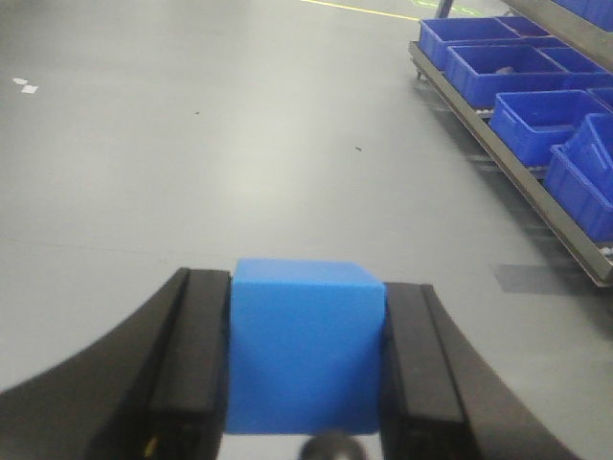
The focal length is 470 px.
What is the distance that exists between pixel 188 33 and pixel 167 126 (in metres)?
1.064

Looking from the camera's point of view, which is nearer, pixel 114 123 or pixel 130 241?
pixel 130 241

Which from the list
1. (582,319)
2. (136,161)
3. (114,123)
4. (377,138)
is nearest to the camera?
(582,319)

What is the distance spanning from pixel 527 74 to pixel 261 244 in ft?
4.561

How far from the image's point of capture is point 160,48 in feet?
8.241

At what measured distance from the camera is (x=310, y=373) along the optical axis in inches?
4.19

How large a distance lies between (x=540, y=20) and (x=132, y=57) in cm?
180.9

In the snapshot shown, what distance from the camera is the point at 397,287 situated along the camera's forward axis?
0.110m

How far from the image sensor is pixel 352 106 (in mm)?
2405

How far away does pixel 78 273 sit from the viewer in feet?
4.216

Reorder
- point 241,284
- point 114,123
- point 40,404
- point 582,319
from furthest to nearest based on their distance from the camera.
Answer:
1. point 114,123
2. point 582,319
3. point 241,284
4. point 40,404

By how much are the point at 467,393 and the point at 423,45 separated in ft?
8.839

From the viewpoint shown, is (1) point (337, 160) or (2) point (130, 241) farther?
(1) point (337, 160)

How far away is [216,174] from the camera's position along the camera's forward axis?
1746 millimetres

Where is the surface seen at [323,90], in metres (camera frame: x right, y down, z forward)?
(0.148, -0.617, 2.487)

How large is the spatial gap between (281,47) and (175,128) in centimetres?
118.5

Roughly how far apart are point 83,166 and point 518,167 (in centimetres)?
157.7

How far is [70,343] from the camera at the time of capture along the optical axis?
1124 mm

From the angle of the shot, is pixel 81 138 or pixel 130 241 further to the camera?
pixel 81 138

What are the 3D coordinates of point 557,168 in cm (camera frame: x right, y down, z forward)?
(89.1, -13.8, 162.8)

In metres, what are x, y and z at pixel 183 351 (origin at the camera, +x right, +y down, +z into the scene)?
(-0.020, 0.026, 0.088)

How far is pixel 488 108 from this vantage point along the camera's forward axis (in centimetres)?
213.2

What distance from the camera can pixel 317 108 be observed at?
231.3 centimetres
